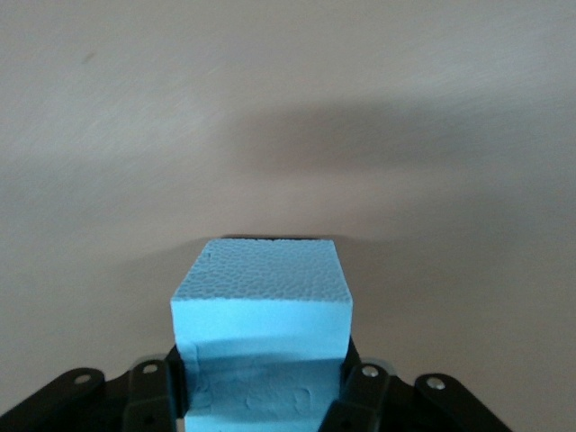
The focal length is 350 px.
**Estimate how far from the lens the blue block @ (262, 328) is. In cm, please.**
11.0

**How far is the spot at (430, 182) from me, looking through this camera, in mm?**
170

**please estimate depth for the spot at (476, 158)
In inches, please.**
6.6

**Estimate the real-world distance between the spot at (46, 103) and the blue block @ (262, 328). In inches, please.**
5.5

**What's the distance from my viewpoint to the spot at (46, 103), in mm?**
155

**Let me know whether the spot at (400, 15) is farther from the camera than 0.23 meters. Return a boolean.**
false

